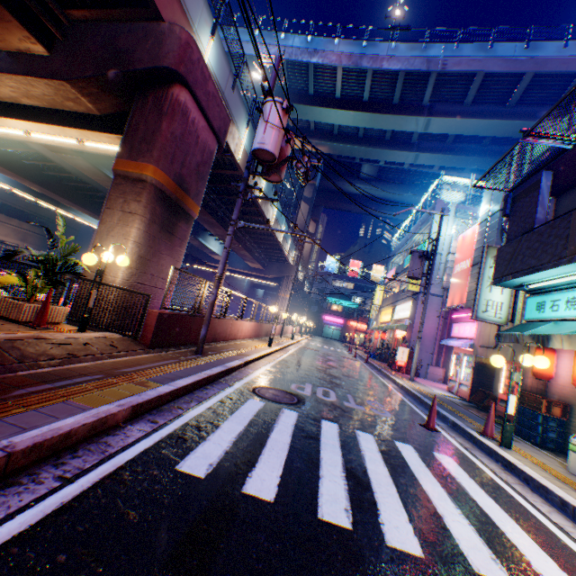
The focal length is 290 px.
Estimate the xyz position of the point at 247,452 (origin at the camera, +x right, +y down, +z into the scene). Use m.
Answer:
(-0.53, 2.16, 3.79)

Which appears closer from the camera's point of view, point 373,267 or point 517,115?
point 517,115

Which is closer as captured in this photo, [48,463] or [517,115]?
[48,463]

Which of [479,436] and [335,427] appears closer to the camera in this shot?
[335,427]

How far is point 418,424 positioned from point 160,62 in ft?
40.5

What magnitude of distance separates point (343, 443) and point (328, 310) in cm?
6651

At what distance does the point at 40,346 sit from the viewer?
4914mm

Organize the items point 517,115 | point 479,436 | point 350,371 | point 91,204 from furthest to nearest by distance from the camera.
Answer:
1. point 91,204
2. point 517,115
3. point 350,371
4. point 479,436

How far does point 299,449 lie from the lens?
424 cm

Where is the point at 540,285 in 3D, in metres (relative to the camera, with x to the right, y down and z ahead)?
(7.05, -0.06, 8.05)

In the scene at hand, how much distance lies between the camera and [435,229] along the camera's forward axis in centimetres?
2080

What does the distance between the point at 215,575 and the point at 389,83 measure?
33.5 metres

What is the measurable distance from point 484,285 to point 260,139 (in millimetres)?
11092

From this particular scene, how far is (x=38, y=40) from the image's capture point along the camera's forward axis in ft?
28.0

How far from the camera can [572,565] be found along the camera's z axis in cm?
304

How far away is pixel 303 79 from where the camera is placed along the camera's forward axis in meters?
28.2

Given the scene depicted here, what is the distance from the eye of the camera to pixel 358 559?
241cm

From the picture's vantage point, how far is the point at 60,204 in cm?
3278

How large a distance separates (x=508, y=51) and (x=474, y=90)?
2.96 m

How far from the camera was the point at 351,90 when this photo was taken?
28016 mm

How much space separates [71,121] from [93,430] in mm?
11680

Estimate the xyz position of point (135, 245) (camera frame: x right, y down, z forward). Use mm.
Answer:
(-4511, -1264, 8516)

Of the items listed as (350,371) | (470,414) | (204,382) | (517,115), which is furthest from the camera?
(517,115)
